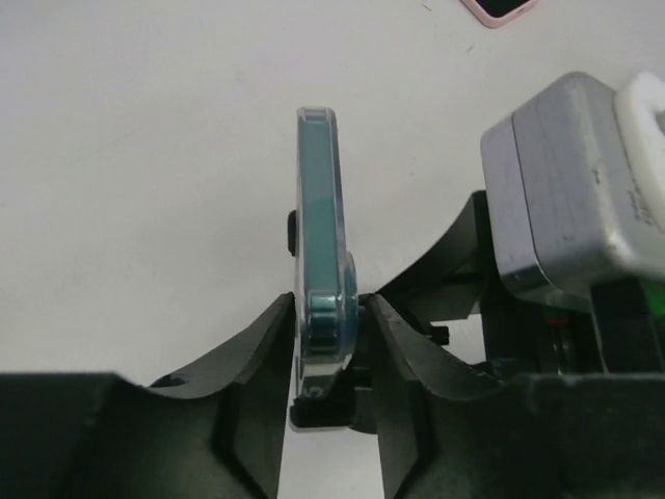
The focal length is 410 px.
Q1. Please compute the straight-line distance between the point at column 194, row 77 and the point at column 364, row 76. Give it in m. Leave out the unit.
A1. 0.175

Q2. what is distance between the point at column 303, row 312 and the point at column 210, row 401
Give it in m. Leave out the unit.
A2. 0.071

Q3. Looking at this photo, what's the depth of the point at column 201, row 301? Give it in m. Leave out the unit.
A3. 0.357

Q4. What distance separates the point at column 264, row 392 from the camera? Give it in m. Leave out the unit.
A4. 0.075

Q5. Is the point at column 303, row 312 less than 0.057 m away from where the picture was taken?
A5. No

Q6. Which sits closer to the camera, the point at column 626, row 429 or the point at column 364, row 76, in this frame?
A6. point at column 626, row 429

Q7. So how much further back is the point at column 194, row 77 than the point at column 210, row 401, then? Give it in m. Leave out the unit.
A7. 0.373

